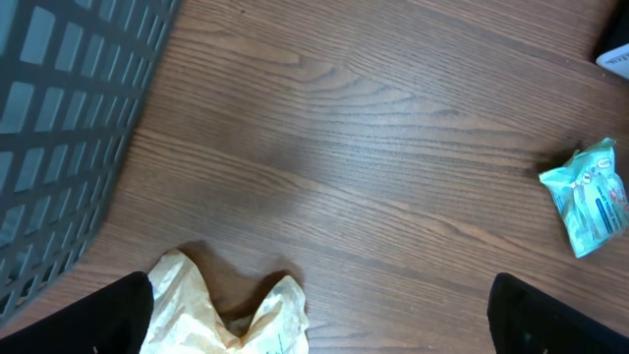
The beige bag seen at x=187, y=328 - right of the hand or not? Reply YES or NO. NO
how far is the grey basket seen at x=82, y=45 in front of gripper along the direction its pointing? 128 millimetres
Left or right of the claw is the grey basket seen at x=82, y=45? Left
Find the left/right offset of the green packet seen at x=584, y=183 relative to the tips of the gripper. Right by 293 millimetres
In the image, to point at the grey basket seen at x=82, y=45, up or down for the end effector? Up
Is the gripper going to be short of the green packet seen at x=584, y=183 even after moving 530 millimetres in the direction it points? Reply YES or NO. NO
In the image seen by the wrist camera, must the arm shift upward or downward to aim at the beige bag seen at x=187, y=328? Down
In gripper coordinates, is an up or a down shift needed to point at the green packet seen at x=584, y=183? Down
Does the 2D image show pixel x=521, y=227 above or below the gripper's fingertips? Above
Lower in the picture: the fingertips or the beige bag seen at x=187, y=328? The beige bag seen at x=187, y=328
